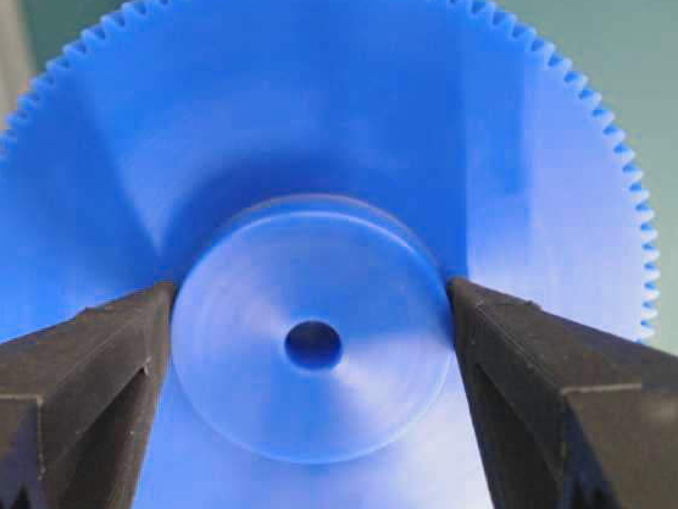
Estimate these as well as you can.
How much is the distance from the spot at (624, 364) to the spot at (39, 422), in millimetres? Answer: 79 millimetres
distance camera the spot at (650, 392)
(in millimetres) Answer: 97 millimetres
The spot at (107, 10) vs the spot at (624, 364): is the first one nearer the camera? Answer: No
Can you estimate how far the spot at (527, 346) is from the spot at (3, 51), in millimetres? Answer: 186 millimetres
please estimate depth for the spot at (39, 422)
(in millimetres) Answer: 102 millimetres
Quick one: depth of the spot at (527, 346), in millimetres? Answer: 117 millimetres
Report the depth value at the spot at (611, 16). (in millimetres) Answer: 239 millimetres
